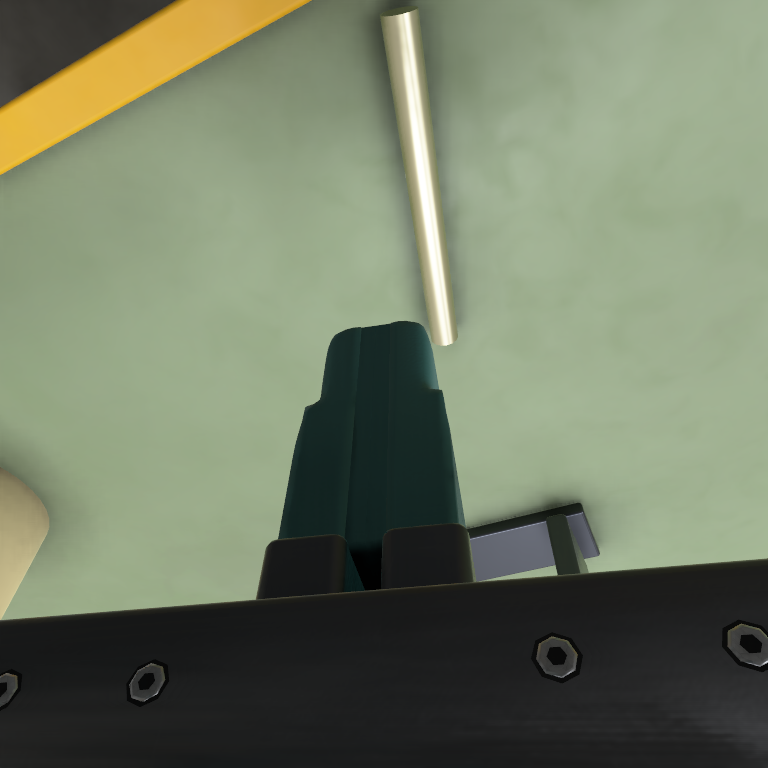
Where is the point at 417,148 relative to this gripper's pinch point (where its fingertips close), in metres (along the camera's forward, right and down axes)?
(0.071, 0.010, -0.083)

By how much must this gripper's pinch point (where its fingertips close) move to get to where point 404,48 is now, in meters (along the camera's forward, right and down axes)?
(0.051, 0.004, -0.106)

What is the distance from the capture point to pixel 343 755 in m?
0.055

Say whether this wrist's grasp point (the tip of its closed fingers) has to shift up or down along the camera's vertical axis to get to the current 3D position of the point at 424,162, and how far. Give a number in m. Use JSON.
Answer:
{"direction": "up", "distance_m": 0.079}

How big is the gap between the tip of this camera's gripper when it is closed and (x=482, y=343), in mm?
148

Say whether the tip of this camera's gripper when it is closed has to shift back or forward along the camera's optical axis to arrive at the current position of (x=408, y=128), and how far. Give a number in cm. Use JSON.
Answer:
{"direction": "forward", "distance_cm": 6.7}

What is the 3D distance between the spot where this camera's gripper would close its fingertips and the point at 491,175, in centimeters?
12.5

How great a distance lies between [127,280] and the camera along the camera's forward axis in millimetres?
254

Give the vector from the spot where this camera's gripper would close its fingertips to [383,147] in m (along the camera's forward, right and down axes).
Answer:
(0.083, -0.002, -0.088)

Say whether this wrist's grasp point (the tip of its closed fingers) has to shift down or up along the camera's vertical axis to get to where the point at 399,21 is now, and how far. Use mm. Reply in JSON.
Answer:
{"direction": "up", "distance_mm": 111}

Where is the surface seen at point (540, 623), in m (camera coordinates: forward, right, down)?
(0.061, 0.016, 0.025)

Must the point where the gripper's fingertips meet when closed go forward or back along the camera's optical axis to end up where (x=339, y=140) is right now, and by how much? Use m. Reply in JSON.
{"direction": "forward", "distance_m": 0.082}

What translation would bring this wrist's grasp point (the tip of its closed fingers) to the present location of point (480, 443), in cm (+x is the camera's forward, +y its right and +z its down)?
(18.4, 5.0, 3.0)

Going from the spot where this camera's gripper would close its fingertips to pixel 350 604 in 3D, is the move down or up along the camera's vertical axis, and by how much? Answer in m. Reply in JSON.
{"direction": "down", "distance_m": 0.023}

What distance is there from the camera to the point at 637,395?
0.951 feet

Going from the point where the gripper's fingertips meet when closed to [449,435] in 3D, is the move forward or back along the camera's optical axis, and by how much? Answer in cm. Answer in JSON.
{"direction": "back", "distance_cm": 3.9}

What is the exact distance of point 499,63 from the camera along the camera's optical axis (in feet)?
0.641

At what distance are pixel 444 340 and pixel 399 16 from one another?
123 mm
